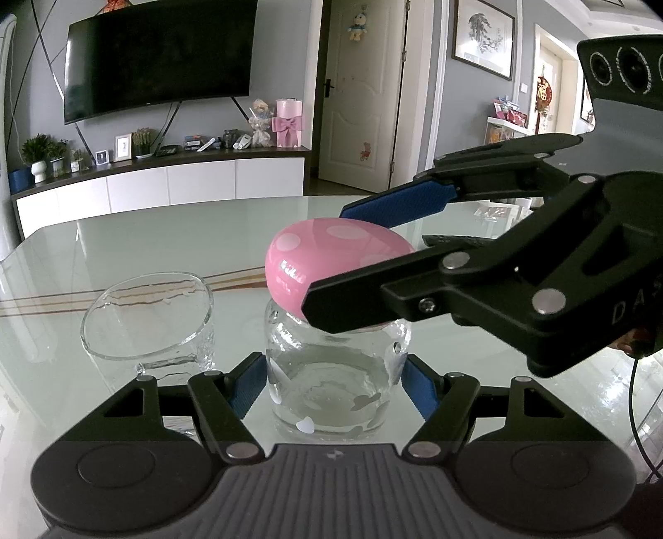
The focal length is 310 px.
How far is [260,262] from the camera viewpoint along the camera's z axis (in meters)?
0.354

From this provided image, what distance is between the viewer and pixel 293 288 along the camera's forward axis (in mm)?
102

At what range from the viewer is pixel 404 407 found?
0.637ft

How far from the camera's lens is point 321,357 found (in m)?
0.121

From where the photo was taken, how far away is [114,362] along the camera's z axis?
11.2cm

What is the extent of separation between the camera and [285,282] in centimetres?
10.4

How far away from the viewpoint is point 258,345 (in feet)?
0.780
